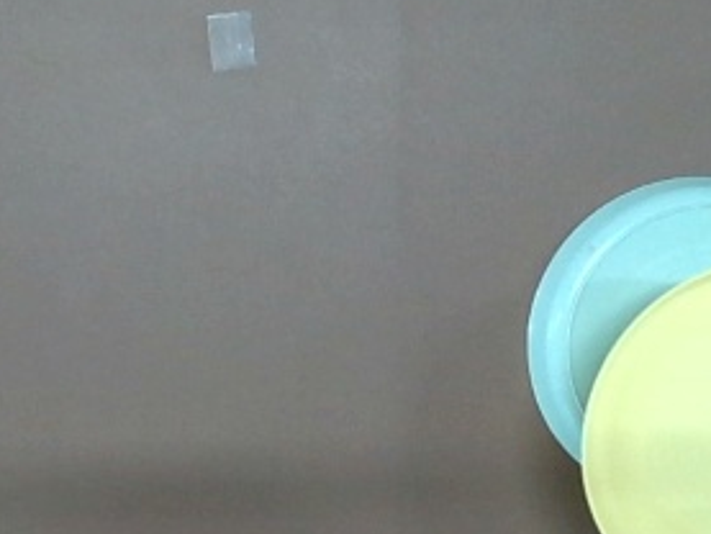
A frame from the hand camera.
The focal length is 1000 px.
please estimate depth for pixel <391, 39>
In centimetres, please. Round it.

Pixel <391, 39> sits about 55 cm away.

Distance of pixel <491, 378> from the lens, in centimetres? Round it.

Somewhere near 56 cm.

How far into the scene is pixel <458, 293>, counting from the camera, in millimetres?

Around 557 mm.

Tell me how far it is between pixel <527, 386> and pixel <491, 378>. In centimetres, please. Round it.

The distance is about 2 cm.

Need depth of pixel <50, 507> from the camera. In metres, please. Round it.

0.54 m.

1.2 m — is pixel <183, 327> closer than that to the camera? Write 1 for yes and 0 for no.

1

